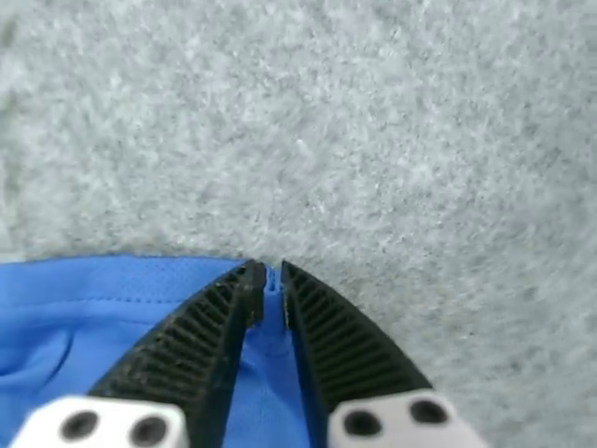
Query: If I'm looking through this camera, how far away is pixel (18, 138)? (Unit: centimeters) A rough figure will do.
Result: 11 cm.
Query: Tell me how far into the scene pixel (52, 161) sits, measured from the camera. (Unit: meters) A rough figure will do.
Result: 0.12 m.
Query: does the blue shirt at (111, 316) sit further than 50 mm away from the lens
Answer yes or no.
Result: Yes.
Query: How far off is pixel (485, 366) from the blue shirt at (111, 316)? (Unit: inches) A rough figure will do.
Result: 5 in.
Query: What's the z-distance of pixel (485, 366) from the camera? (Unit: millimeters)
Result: 137 mm.
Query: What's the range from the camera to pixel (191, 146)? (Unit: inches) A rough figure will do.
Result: 5 in.
